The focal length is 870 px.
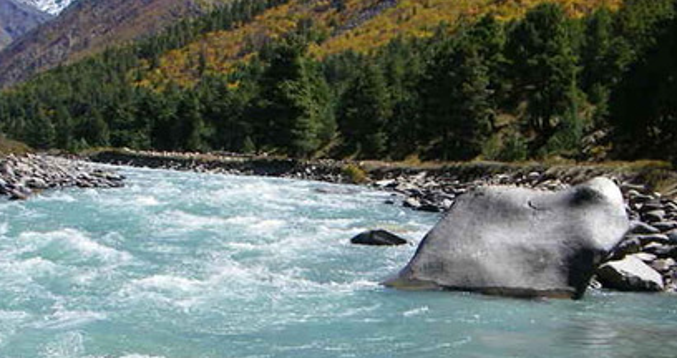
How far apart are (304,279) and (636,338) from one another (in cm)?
723

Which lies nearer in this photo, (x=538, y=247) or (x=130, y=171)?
(x=538, y=247)

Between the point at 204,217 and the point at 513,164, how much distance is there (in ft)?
74.5

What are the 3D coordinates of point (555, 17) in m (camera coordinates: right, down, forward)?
(14.49, -10.77, 58.55)

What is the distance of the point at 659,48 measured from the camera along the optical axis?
144 feet

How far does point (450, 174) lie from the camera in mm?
53152

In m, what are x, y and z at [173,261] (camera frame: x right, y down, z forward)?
(-3.69, 1.85, 19.66)

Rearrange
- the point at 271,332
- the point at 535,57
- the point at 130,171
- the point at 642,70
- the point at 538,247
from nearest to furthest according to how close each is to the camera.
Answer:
the point at 271,332
the point at 538,247
the point at 642,70
the point at 535,57
the point at 130,171

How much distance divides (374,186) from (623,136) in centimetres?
1450

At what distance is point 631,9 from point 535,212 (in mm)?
64109

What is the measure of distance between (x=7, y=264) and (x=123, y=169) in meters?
56.1

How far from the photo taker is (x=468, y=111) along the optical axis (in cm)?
5998

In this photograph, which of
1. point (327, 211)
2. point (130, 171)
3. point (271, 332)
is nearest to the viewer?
point (271, 332)

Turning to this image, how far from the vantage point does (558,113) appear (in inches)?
2324

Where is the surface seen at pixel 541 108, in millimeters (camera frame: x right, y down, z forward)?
(13625, -4696, 58370)

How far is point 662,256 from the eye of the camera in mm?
18602

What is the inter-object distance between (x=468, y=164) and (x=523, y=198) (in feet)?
117

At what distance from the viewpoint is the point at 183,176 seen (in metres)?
62.7

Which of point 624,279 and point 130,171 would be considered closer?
point 624,279

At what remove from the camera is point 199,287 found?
16164 millimetres

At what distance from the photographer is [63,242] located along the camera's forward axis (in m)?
21.9

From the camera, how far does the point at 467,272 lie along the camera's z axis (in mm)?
16067

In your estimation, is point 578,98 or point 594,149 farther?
point 578,98
